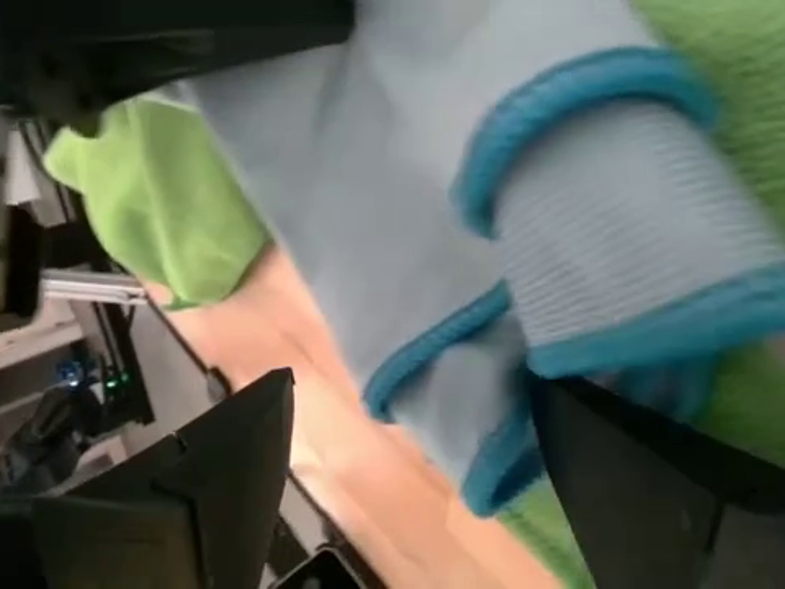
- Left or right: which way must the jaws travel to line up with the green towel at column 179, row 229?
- left
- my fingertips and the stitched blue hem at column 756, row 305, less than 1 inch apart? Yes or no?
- no
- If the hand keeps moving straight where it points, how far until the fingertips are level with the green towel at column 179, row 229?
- 13.8 centimeters
